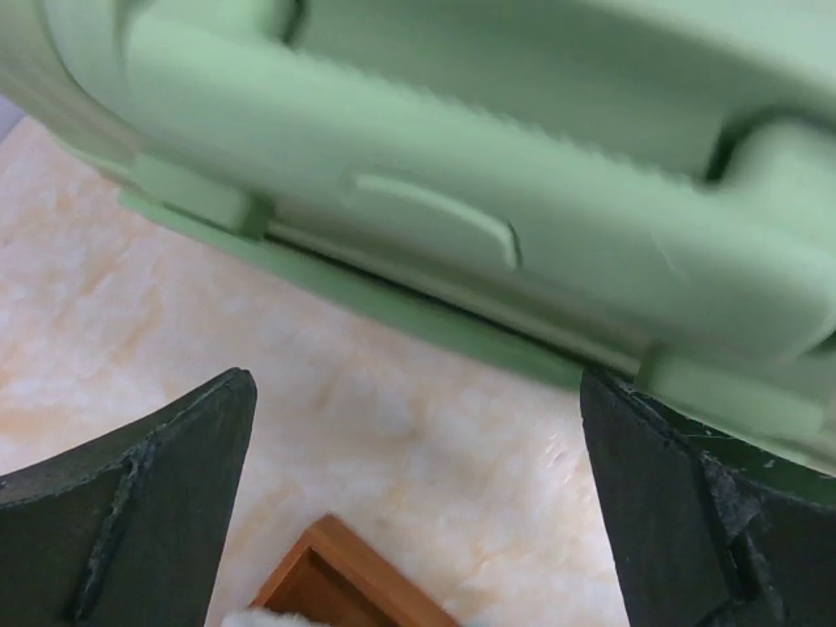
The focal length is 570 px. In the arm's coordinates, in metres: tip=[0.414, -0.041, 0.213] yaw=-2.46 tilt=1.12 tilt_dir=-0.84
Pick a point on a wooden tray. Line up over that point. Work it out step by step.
Wooden tray: pixel (350, 568)
Spot straight below the gripper: (450, 425)
Gap right in the image ≈ -0.048 m
Gap up in the image ≈ -0.072 m
Image right, in the arm's axes = (cos(yaw), sin(yaw)) = (cos(-2.46), sin(-2.46)) = (-0.777, -0.630)
Image up, in the arm's axes = (-sin(yaw), cos(yaw)) = (0.630, -0.777)
Move = gap right × image right + gap up × image up = -0.048 × (-0.777, -0.630) + (-0.072) × (0.630, -0.777) = (-0.008, 0.086) m
Target = tip + move = (0.414, -0.041) + (-0.008, 0.086) = (0.406, 0.045) m
Length of the move = √((-0.008)² + 0.086²) = 0.086 m
Already lined up (within 0.02 m)? 0.086 ≥ 0.02, so no
